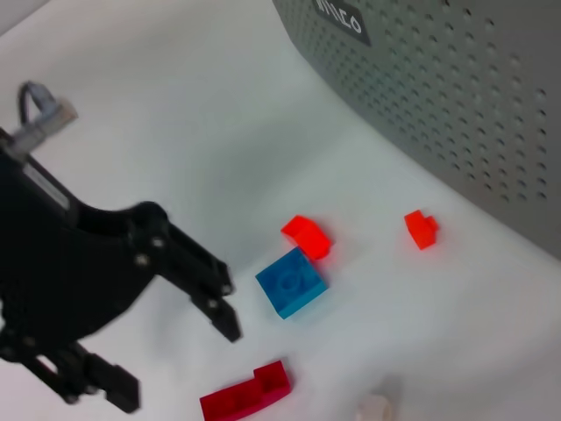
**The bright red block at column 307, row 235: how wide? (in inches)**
0.7 inches

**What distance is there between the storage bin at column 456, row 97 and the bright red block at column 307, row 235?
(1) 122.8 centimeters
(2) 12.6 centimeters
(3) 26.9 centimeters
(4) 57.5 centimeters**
2

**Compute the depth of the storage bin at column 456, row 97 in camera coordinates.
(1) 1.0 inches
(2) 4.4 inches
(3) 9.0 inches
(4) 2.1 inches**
3

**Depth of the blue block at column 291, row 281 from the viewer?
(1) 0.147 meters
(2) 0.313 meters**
2

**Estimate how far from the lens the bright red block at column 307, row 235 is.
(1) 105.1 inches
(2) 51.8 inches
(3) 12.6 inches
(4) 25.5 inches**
3

